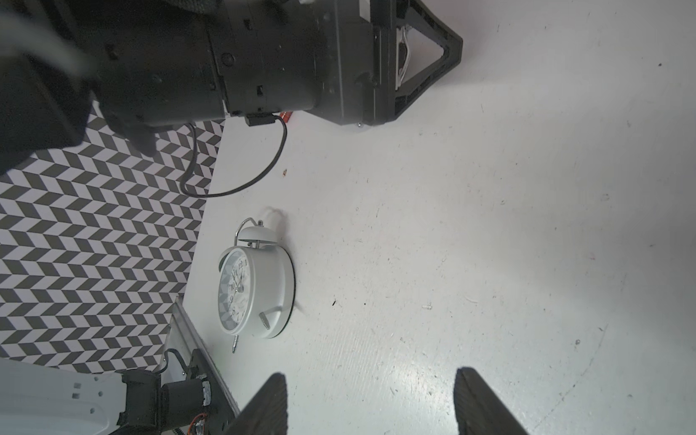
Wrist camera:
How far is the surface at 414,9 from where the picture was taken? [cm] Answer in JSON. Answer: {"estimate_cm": 17.1}
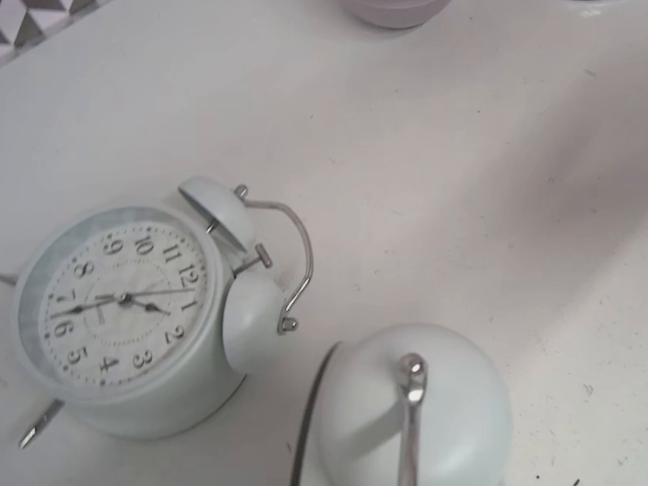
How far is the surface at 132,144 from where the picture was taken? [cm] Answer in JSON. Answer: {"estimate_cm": 36.0}
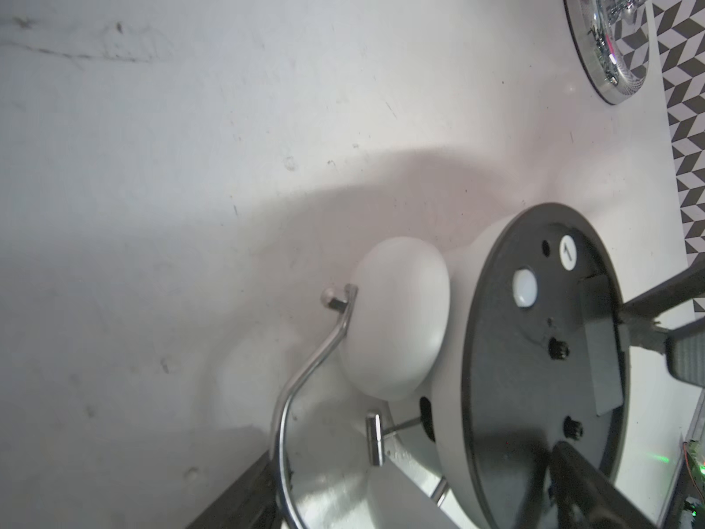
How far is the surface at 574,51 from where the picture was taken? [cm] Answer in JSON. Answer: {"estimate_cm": 24.8}
